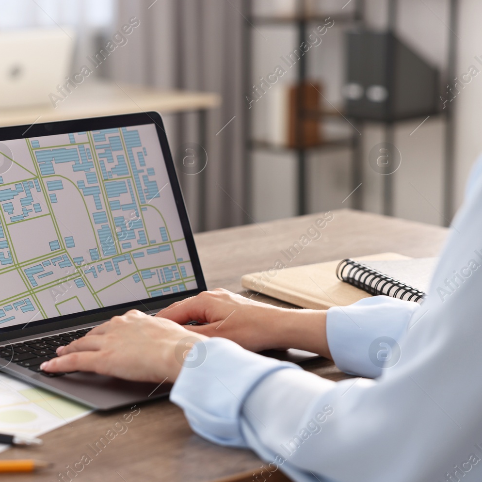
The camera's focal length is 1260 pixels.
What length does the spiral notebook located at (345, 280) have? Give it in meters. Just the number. 0.20
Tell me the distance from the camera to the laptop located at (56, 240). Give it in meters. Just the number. 1.23
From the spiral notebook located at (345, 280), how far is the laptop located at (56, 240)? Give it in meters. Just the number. 0.32
